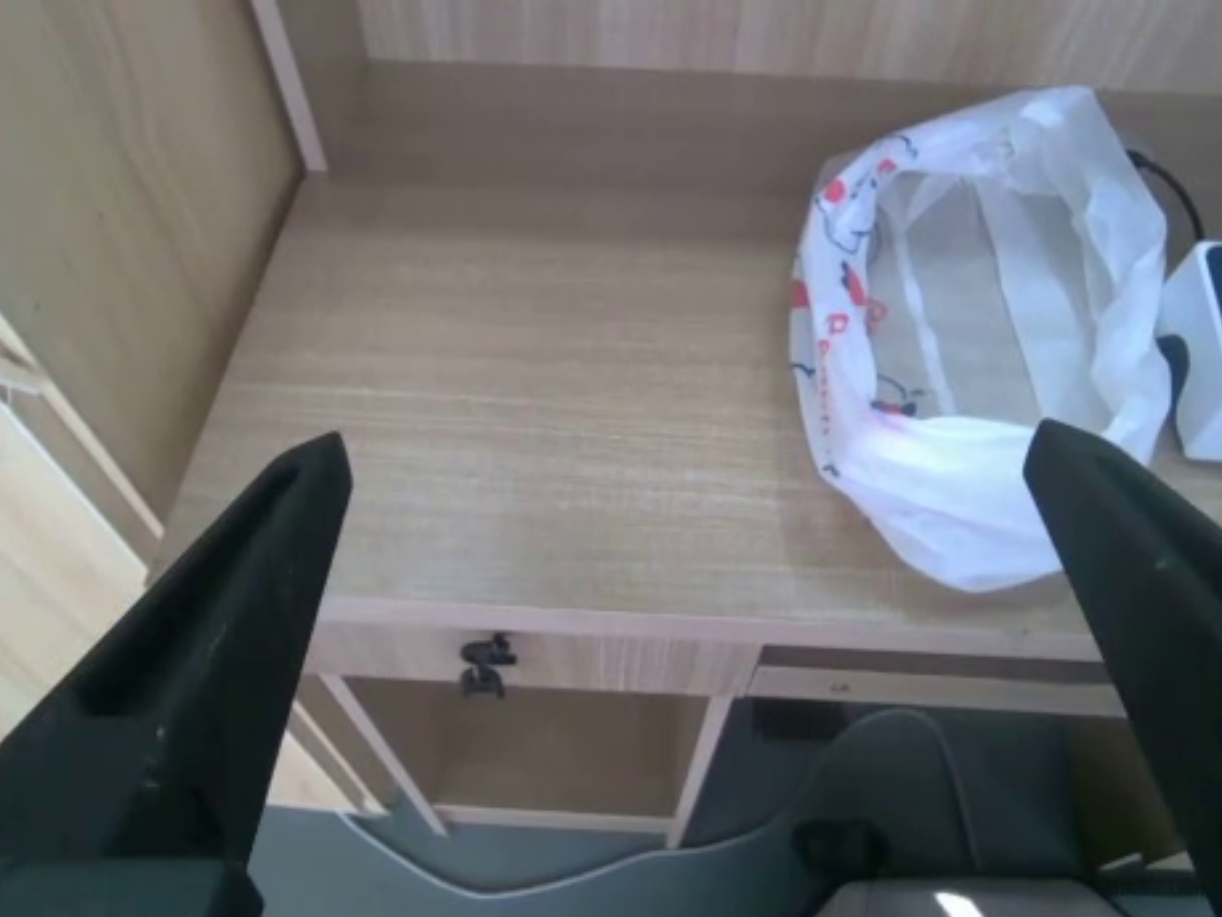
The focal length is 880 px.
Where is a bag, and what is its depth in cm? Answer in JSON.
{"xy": [978, 269], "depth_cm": 57.3}
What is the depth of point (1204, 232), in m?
0.612
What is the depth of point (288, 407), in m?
0.501
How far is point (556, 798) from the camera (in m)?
0.975
